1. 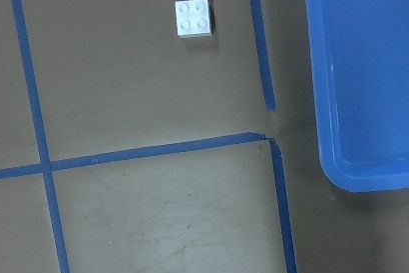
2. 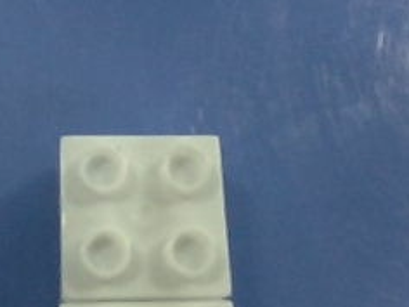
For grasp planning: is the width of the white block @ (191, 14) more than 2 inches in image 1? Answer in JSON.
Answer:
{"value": false}
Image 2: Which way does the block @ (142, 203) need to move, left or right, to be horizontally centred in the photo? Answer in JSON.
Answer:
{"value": "right"}
